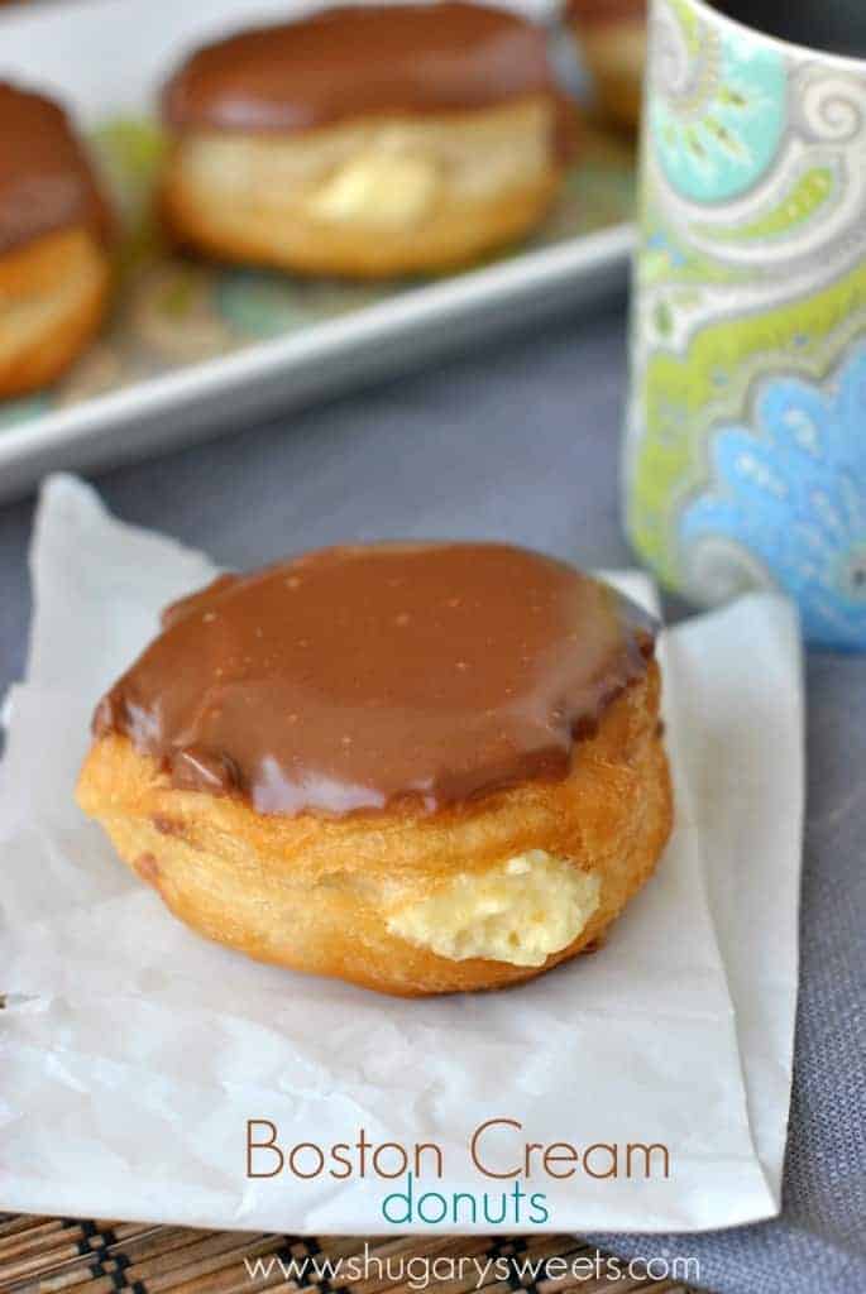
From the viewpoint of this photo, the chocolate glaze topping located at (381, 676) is 39.3 cm away.
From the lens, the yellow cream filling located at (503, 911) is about 38.5 cm away.
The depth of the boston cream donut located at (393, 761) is 38.1 cm.
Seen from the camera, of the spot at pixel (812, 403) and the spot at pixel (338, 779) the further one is the spot at pixel (812, 403).
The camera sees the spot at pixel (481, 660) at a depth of 39.6 cm.
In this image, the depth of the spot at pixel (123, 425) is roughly 49.8 cm.
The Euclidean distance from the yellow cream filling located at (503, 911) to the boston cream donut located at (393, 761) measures 2.6 cm.
